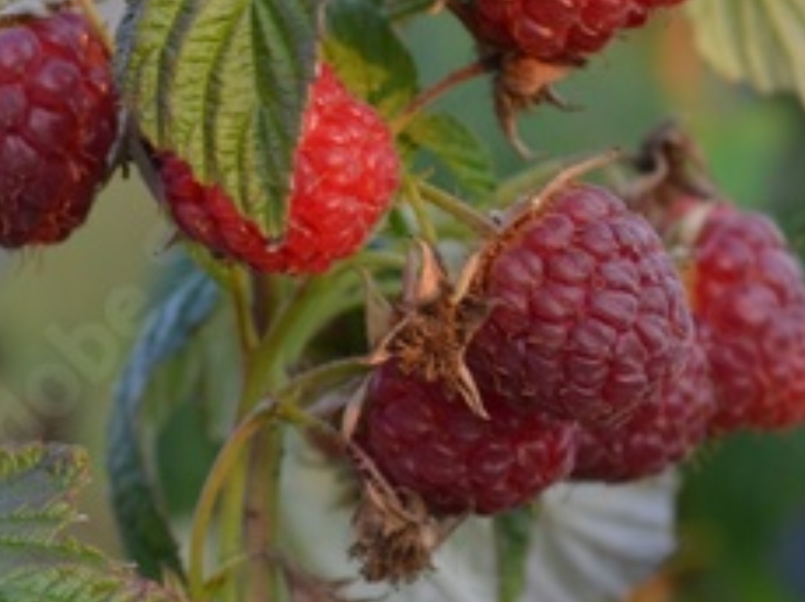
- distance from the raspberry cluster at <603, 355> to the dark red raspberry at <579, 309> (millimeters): 5
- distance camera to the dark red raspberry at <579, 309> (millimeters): 340
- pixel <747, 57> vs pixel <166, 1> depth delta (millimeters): 79
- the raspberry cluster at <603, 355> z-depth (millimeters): 342
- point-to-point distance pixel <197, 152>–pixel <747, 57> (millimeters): 97
